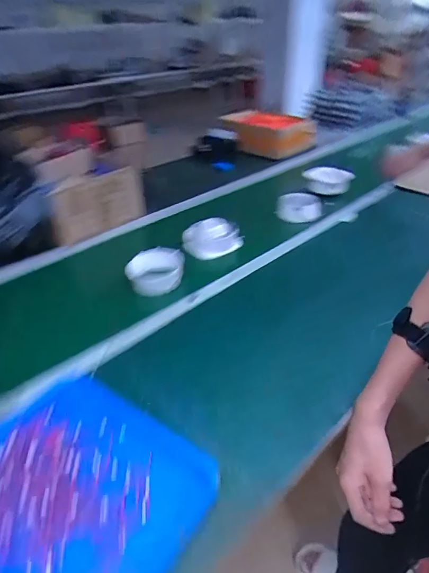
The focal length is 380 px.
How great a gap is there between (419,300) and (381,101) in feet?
6.40

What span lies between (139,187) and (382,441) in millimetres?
1009

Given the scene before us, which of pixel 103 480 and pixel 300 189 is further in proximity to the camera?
pixel 300 189

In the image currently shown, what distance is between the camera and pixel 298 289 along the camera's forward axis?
0.94 meters

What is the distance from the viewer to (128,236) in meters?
1.16

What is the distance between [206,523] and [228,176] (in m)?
1.29

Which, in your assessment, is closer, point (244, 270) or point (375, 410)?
point (375, 410)

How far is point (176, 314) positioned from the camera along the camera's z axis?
0.85 meters

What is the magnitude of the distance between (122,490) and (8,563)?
14.9cm

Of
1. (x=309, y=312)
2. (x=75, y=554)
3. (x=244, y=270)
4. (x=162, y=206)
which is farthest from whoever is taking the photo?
(x=162, y=206)

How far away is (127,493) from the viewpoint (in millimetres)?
520

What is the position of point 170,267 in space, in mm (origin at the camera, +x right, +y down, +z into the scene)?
(-111, -49, 955)

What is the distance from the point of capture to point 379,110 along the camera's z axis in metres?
1.94

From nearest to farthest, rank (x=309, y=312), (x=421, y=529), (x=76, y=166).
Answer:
1. (x=421, y=529)
2. (x=309, y=312)
3. (x=76, y=166)

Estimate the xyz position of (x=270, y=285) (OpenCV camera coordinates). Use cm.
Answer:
(14.1, -0.3, 94.9)

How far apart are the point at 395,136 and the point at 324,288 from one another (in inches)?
55.71

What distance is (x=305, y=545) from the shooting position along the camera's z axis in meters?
1.06

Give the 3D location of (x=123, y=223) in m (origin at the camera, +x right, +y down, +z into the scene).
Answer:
(-0.285, -0.197, 1.193)

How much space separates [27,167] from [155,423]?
881 millimetres

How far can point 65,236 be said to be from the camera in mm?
1061

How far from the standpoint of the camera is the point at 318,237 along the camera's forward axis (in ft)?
3.58

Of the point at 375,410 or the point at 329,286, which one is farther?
the point at 329,286

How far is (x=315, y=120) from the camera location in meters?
1.65
